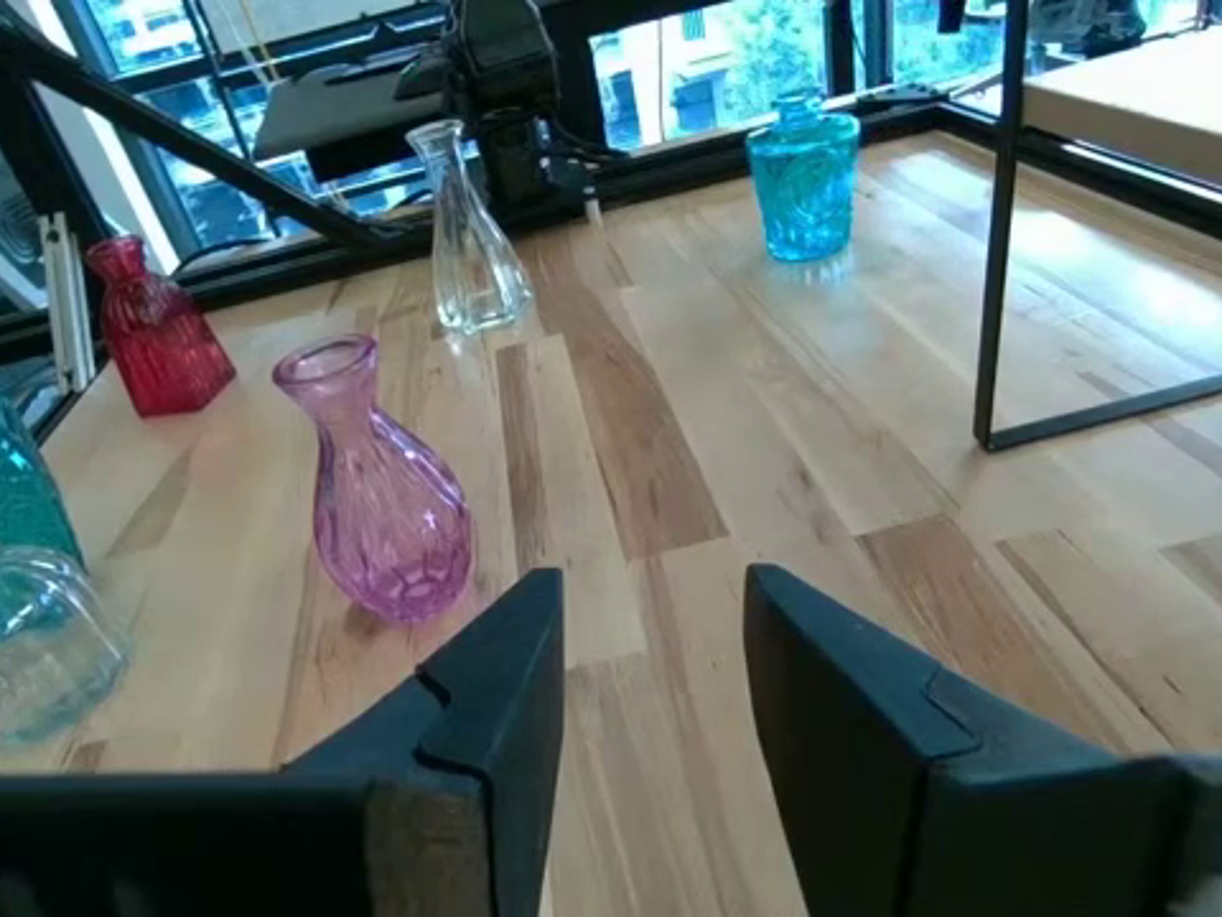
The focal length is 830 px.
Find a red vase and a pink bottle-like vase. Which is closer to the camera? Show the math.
Red vase: at (169, 355), depth ~ 54.0 cm
Pink bottle-like vase: at (390, 505), depth ~ 30.5 cm
Comparison: 30.5 < 54.0
Closer: pink bottle-like vase
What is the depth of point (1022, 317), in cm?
42.9
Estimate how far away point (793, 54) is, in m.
3.032
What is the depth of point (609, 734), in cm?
27.0
